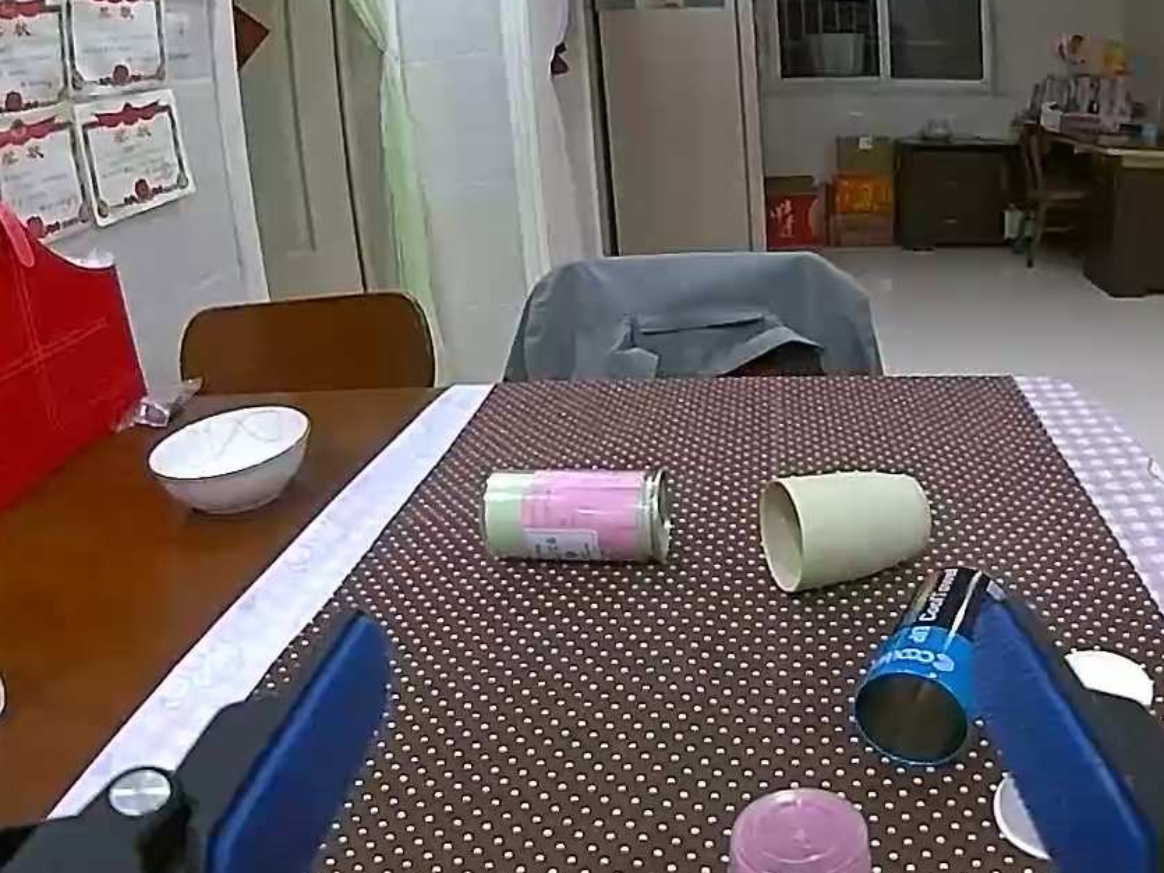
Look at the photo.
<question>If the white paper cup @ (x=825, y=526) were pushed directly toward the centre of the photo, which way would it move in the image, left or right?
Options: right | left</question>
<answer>left</answer>
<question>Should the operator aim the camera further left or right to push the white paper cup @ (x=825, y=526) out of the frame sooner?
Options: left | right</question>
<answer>left</answer>
